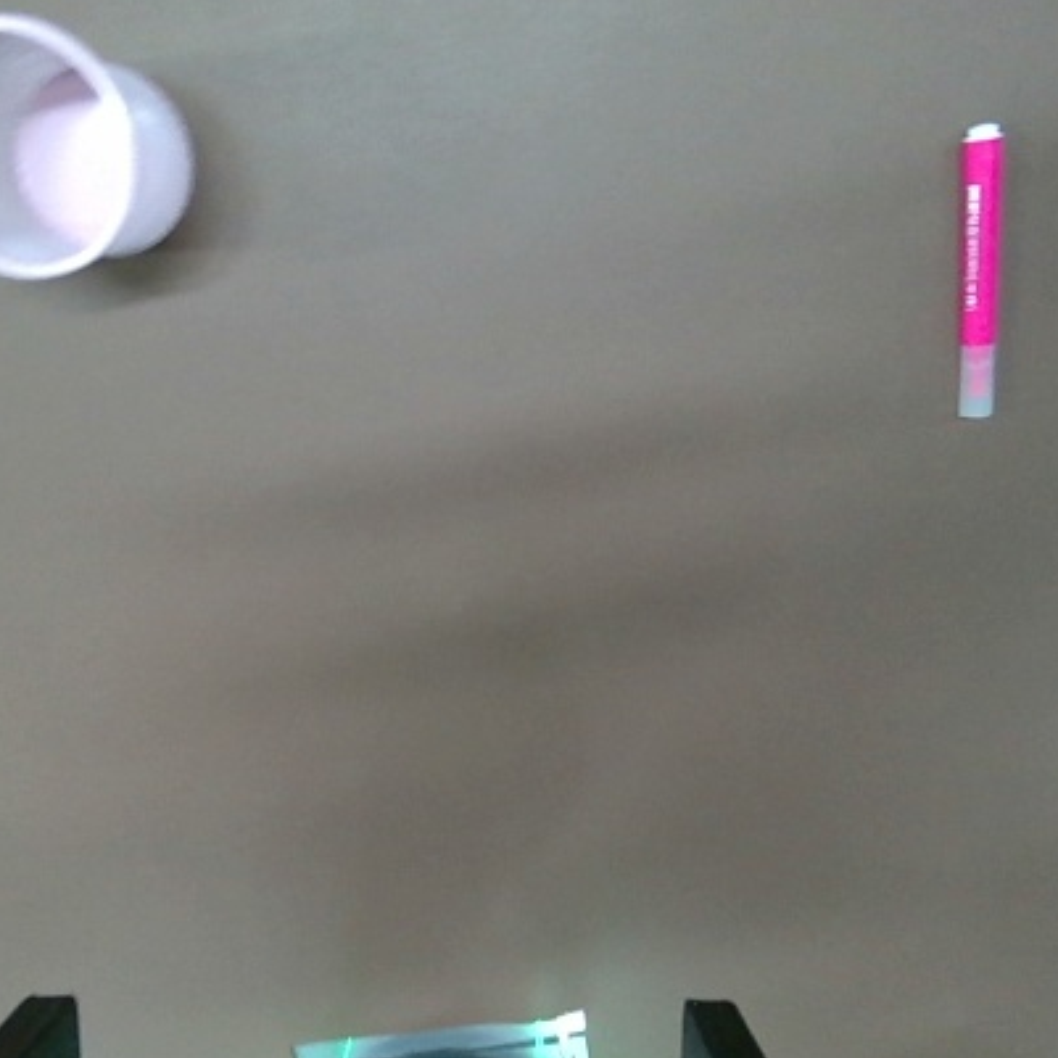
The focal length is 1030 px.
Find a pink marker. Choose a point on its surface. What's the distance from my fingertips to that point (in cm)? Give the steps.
Where the fingertips would meet: pixel (384, 1023), depth ≈ 16.4 cm
Pink marker: pixel (982, 149), depth ≈ 45.6 cm
Ahead = object depth − fingertip depth = 45.6 − 16.4 = 29.2 cm
Right of the fingertips ≈ 25.1 cm
Down from the fingertips ≈ -28.2 cm
Total distance = √(ahead² + right² + down²) = √(29.2² + 25.1² + (-28.2)²) = 47.7 cm
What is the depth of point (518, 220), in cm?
47.8
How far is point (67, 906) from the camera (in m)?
0.642
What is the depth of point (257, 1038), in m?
0.683
